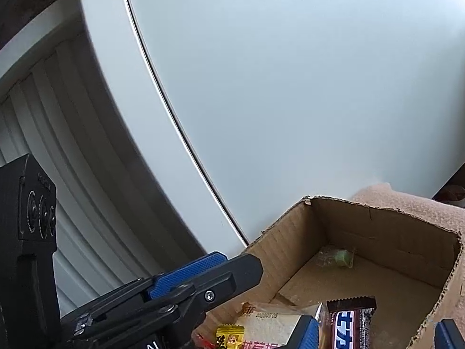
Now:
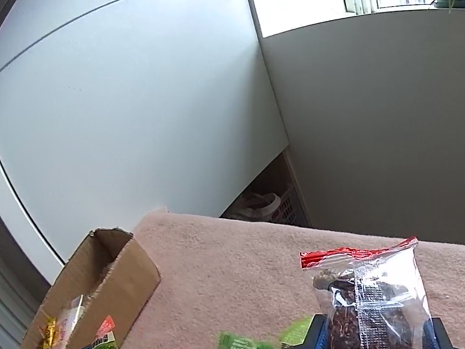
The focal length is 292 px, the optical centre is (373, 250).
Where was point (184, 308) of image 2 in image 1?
out of view
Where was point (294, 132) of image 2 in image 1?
out of view
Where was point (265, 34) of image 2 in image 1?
out of view
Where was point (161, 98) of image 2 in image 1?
[396, 51]
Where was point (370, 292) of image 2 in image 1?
out of view
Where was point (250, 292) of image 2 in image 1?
out of view
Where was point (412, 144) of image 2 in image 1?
out of view
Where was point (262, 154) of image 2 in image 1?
out of view
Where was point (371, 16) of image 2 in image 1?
out of view
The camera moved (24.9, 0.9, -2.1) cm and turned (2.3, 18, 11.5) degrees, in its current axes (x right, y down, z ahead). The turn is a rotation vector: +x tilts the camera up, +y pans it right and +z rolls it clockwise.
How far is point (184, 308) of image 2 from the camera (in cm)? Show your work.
Match in image 1: out of view, so can't triangulate
Depth by eye ≈ 23.4 cm
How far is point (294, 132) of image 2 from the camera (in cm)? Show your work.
Match in image 1: out of view, so can't triangulate
Depth by eye ≈ 72.7 cm
